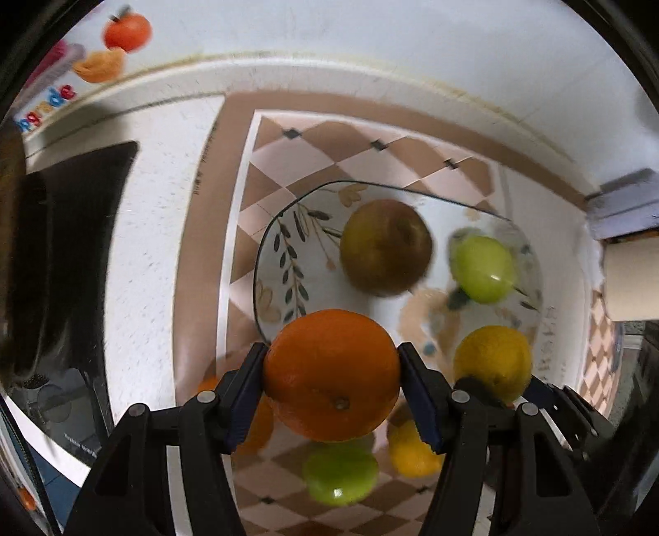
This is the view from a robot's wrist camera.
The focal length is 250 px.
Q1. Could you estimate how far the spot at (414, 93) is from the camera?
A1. About 7.8 in.

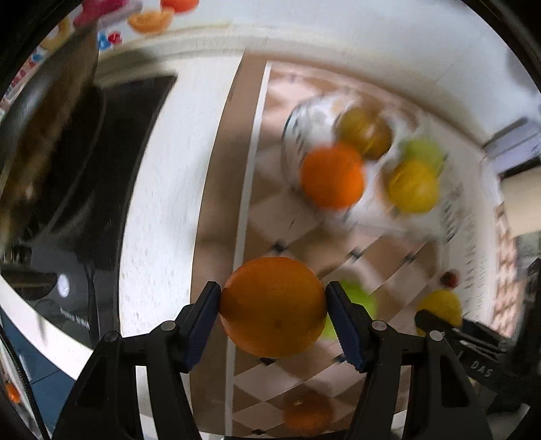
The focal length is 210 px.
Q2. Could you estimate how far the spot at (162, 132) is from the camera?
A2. About 8.4 in.

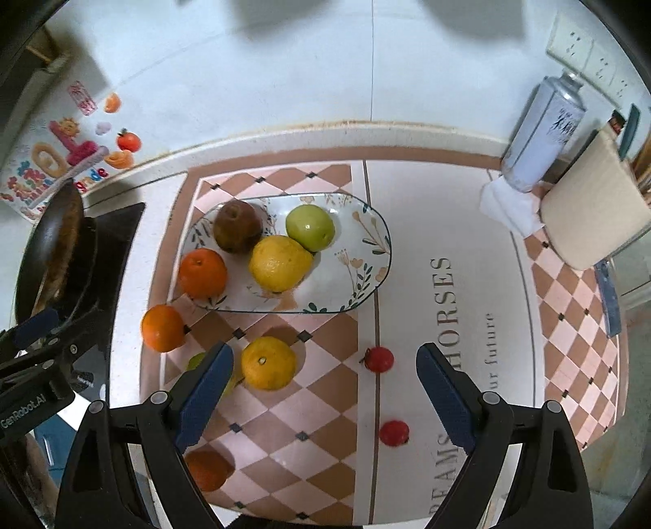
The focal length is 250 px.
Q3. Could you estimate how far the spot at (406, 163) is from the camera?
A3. About 14.3 in.

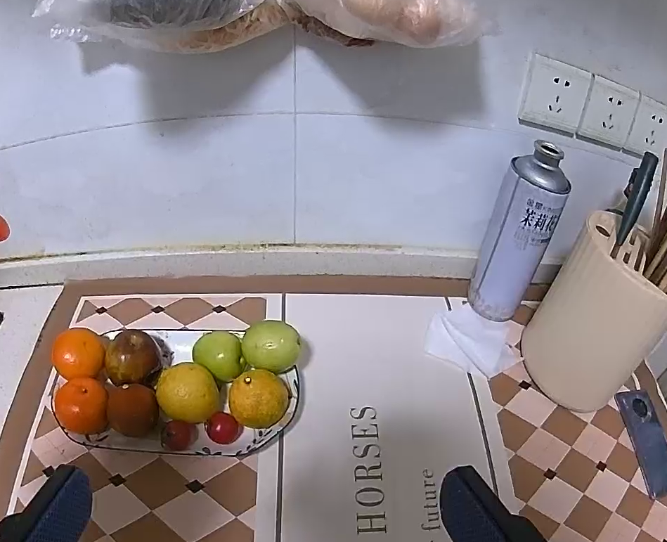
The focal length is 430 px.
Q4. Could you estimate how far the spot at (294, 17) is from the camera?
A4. About 14.3 in.

